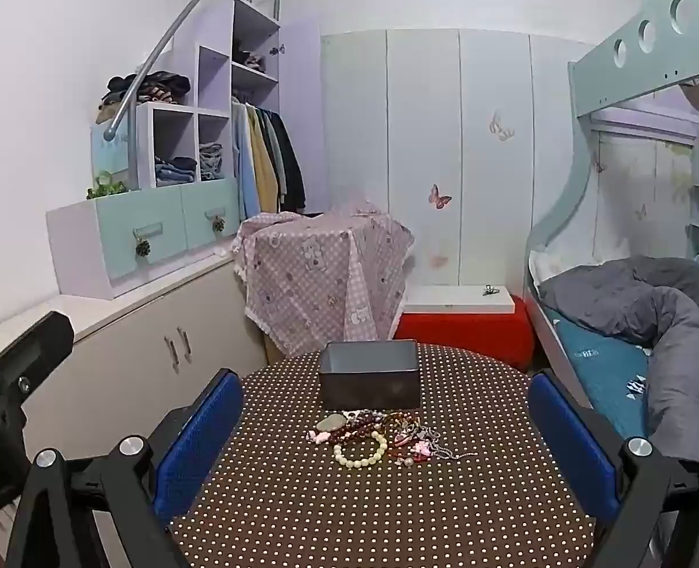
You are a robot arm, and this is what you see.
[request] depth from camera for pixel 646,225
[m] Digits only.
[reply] 1.49
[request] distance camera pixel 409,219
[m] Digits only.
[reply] 1.87
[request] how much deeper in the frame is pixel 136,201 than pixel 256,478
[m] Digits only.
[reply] 0.55
